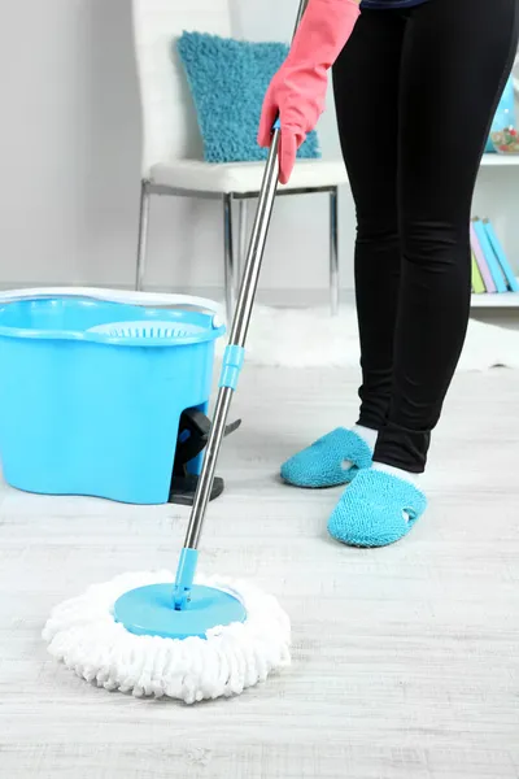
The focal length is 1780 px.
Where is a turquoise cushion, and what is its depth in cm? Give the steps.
Location: (232, 94)
Endpoints: (210, 35), (257, 159)
Span in the image = √((257 - 210)² + (159 - 35)²) = 133 px
Real span ≈ 35.5 cm
Depth = focal length · real span / span in the image = 1780 · 35.5 / 133 = 475.1 cm
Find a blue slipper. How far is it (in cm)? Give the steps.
Location: (376, 510)
Endpoints: (328, 530), (422, 492)
Span in the image = √((422 - 328)² + (530 - 492)²) = 101 px
Real span ≈ 17.5 cm
Depth = focal length · real span / span in the image = 1780 · 17.5 / 101 = 308.4 cm
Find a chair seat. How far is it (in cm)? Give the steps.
Location: (244, 175)
Endpoints: (151, 175), (345, 175)
Span in the image = 345 - 151 = 194 px
Real span ≈ 50.3 cm
Depth = focal length · real span / span in the image = 1780 · 50.3 / 194 = 461.5 cm
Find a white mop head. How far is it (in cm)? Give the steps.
Location: (168, 657)
Endpoints: (43, 636), (287, 649)
Span in the image = √((287 - 43)² + (649 - 636)²) = 244 px
Real span ≈ 35.7 cm
Depth = focal length · real span / span in the image = 1780 · 35.7 / 244 = 260.4 cm
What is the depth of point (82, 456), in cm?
327.4
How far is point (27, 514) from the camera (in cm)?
319.9
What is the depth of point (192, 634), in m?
2.617
